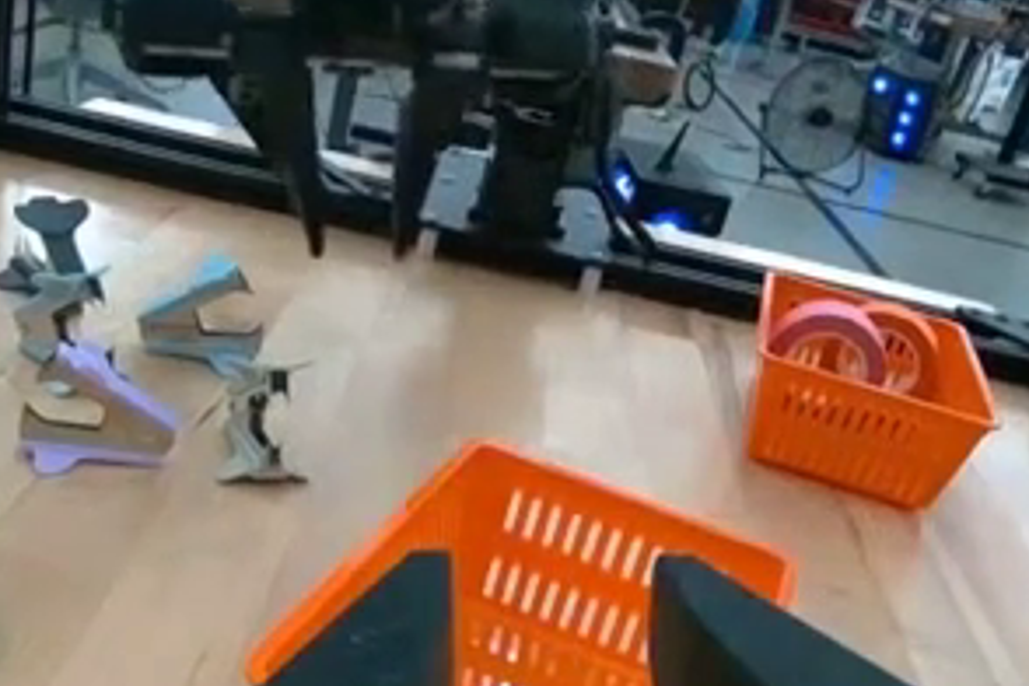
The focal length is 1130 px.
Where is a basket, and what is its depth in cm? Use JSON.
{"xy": [848, 432], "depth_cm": 52.6}
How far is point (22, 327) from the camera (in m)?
0.487
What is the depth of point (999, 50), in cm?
387.1
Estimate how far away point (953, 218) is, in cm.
383.4
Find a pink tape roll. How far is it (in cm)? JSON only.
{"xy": [824, 334], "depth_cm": 58.5}
